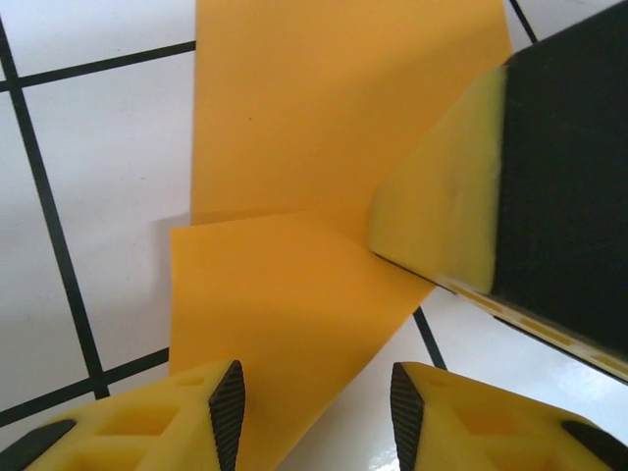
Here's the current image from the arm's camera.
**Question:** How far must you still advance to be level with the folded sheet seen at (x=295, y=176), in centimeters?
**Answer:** 6.2 cm.

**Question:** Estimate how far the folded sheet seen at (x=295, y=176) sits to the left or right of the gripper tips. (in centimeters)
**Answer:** For the folded sheet seen at (x=295, y=176): 0.7 cm to the left.

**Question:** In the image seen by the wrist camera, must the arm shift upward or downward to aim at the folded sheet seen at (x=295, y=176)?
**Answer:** In the picture, up.

